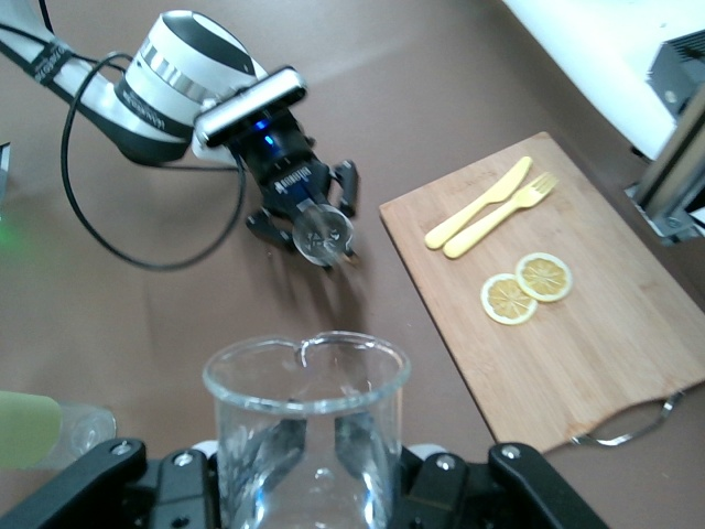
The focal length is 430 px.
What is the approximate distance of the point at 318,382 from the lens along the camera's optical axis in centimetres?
28.5

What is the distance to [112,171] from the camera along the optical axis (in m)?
0.72

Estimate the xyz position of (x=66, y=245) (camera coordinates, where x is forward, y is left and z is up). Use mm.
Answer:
(670, 458, 33)

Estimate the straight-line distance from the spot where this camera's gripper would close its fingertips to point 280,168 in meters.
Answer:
0.28

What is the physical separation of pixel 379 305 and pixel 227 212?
0.28 metres

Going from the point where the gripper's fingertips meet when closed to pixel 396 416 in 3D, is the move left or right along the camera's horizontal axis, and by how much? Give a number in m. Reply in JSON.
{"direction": "right", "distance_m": 0.028}

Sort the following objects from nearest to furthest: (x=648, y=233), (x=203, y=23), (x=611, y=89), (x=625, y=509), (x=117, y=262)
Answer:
1. (x=625, y=509)
2. (x=203, y=23)
3. (x=648, y=233)
4. (x=611, y=89)
5. (x=117, y=262)

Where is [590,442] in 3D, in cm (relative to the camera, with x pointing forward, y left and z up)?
(40.6, -22.6, -16.9)

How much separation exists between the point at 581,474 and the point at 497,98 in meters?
0.48

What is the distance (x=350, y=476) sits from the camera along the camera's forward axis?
0.11m

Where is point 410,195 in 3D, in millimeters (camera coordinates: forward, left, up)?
(546, -70, 90)

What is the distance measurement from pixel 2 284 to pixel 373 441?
0.79 meters

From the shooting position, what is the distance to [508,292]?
0.46 metres

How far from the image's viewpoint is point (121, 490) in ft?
0.33

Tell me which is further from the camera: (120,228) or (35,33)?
(120,228)

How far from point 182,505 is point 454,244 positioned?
1.431ft

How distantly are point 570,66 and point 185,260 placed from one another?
0.61 metres

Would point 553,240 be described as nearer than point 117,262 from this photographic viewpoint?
Yes

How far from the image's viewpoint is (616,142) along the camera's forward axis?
0.53 metres

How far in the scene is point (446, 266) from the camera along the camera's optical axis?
495mm

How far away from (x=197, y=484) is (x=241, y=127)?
335 millimetres

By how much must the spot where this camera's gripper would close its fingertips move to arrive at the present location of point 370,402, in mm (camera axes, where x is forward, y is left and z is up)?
(-55, -15, 25)

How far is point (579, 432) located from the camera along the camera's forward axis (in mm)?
397

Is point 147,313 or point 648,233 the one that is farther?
point 147,313

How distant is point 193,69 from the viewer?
0.42 metres

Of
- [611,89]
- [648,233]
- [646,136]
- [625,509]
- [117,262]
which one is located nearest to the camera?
[625,509]

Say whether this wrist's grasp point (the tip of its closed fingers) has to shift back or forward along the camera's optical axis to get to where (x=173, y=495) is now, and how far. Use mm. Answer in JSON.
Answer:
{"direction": "back", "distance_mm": 65}
